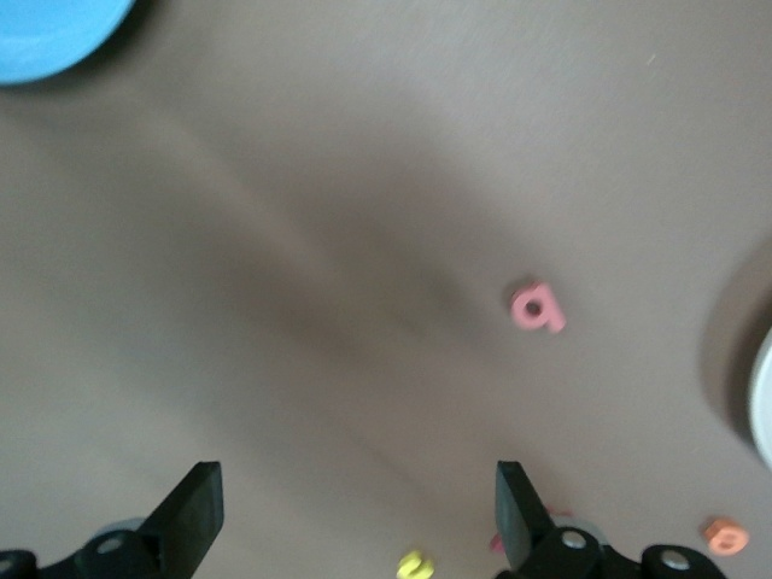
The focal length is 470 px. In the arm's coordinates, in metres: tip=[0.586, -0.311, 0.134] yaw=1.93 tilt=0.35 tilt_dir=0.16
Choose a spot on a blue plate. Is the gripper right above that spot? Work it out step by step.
Blue plate: pixel (46, 35)
Spot straight below the gripper: (388, 300)
Offset right in the image ≈ -0.165 m
Offset up in the image ≈ 0.149 m
Image right, in the arm's axes = (cos(yaw), sin(yaw)) = (cos(1.93), sin(1.93)) = (-0.352, 0.936)
Image up, in the arm's axes = (-sin(yaw), cos(yaw)) = (-0.936, -0.352)
Move = offset right × image right + offset up × image up = -0.165 × (-0.352, 0.936) + 0.149 × (-0.936, -0.352) = (-0.081, -0.207) m
Goal = tip + move = (0.586, -0.311) + (-0.081, -0.207) = (0.505, -0.518) m
Distance to move = √((-0.081)² + (-0.207)²) = 0.222 m
Lined up (within 0.02 m)? 0.222 ≥ 0.02, so no
